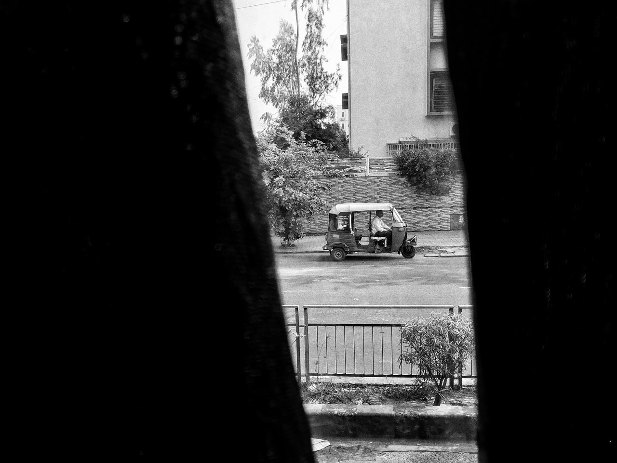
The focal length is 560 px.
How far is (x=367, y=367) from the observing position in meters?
4.23

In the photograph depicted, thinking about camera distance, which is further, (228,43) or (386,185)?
(386,185)

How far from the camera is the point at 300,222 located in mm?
13742

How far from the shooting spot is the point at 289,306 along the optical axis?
13.9ft

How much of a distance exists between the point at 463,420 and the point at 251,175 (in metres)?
3.11

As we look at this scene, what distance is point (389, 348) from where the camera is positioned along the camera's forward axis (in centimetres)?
459

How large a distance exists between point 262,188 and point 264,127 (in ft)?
41.0

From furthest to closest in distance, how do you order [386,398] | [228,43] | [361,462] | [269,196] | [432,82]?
[269,196] → [386,398] → [361,462] → [432,82] → [228,43]

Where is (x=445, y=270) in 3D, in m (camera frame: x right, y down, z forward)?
(2.36, 0.68, 9.70)

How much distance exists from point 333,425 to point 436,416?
1.99 ft

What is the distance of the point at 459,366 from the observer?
11.6 ft

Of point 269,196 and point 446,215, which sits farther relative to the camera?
point 446,215

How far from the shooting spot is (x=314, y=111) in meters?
17.1

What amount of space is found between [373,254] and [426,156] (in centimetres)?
366

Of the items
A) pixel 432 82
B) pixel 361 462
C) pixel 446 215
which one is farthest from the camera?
pixel 446 215

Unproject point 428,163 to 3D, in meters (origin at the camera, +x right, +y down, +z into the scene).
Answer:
(3.05, -1.74, 14.33)

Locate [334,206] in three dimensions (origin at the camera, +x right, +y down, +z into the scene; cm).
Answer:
(53, -50, 1142)

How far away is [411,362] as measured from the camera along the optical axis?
3.52 m

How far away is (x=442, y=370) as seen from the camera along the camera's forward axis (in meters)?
3.52

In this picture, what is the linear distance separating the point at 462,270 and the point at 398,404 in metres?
6.90

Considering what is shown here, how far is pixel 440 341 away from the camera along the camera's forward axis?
3465mm

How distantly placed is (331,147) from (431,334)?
14.0 m

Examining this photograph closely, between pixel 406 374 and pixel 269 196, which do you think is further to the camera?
pixel 269 196
